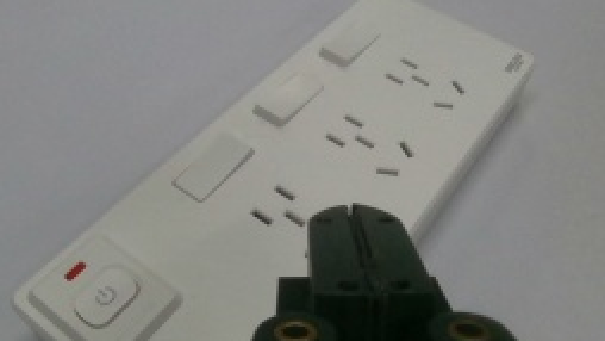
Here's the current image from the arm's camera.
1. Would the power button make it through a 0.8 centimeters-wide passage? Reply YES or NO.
NO
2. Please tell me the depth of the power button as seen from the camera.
About 15.4 centimeters
